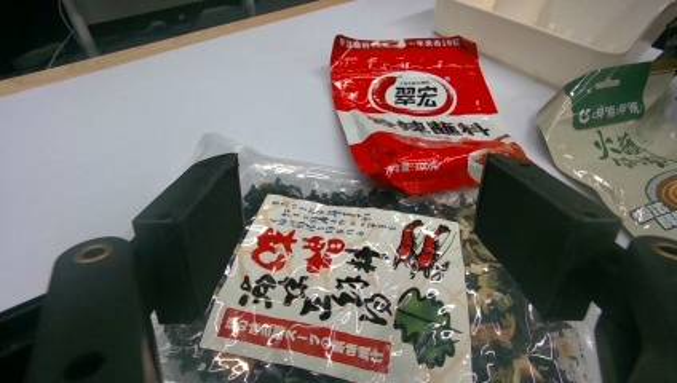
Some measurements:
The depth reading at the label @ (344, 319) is 16.2 centimetres.
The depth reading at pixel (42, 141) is 27.1 centimetres.
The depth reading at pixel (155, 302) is 7.9 centimetres.
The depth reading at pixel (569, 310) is 8.1 centimetres.
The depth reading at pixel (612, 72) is 30.3 centimetres.
